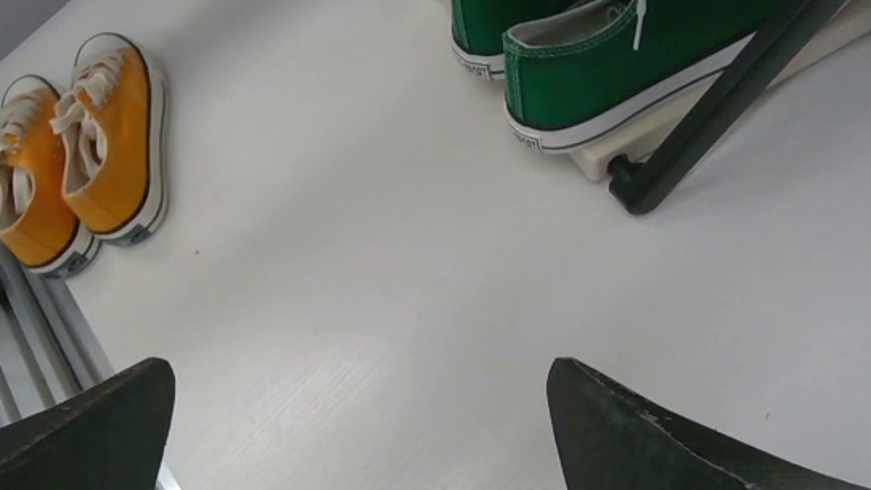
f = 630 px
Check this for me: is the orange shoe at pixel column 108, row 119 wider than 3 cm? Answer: yep
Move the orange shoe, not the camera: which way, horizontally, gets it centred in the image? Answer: right
